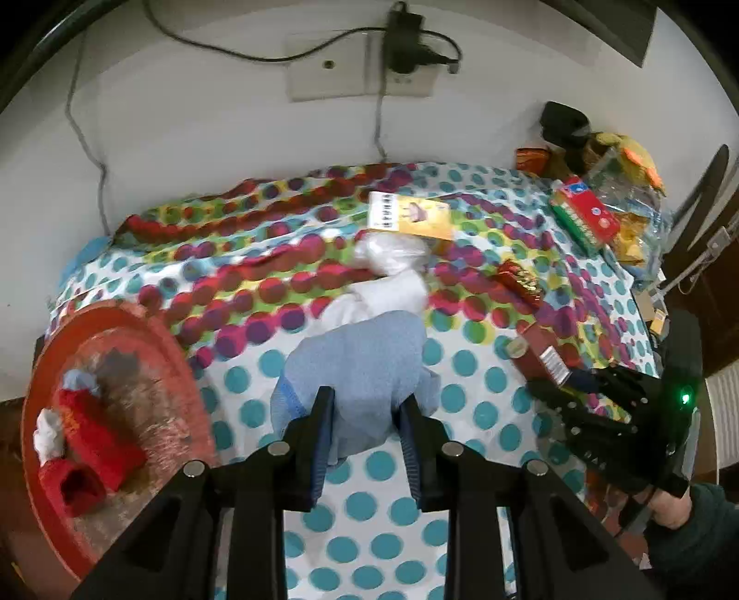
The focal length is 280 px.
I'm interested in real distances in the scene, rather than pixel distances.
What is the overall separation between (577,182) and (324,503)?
0.51 m

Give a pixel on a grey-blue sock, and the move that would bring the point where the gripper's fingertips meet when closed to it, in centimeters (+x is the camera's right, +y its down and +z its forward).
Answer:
(364,364), offset (0.0, -1.5, -1.1)

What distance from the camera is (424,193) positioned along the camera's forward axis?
335 mm

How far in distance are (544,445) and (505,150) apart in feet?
1.41

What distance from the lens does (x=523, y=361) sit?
224mm

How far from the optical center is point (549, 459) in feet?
0.64

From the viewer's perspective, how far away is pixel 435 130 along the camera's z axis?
1.043 feet

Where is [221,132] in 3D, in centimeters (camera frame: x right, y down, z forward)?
(-16.5, -21.6, 24.6)

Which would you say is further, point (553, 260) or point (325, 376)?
point (553, 260)

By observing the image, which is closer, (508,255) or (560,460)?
(560,460)

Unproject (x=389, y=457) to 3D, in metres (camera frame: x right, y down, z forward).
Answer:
(0.019, 0.107, 0.199)

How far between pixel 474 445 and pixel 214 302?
0.27 metres

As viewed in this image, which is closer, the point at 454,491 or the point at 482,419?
the point at 454,491

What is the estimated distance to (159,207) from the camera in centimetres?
28.1

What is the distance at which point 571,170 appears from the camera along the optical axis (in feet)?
1.15

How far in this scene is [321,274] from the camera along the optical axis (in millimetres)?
270

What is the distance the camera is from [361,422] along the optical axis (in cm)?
11.0

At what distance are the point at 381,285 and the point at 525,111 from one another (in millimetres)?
387
